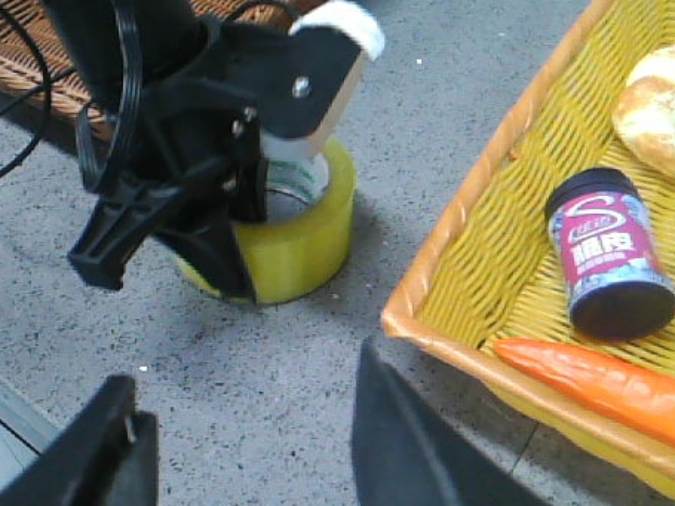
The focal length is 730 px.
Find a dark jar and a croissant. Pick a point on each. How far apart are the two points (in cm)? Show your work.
Dark jar: at (620, 296), depth ≈ 34.1 cm
Croissant: at (663, 115), depth ≈ 42.3 cm
Offset in the image plane ≈ 11.7 cm
Depth offset = 42.3 - 34.1 = 8.2 cm
Total distance = √(offset in the image plane² + depth offset²) = √(11.7² + 8.2²) = 14.3 cm
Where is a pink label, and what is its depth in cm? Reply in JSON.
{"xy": [601, 229], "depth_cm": 36.1}
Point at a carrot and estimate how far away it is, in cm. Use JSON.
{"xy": [666, 407], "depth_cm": 31.2}
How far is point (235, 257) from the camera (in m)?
0.36
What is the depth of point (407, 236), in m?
0.44
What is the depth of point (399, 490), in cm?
8.8
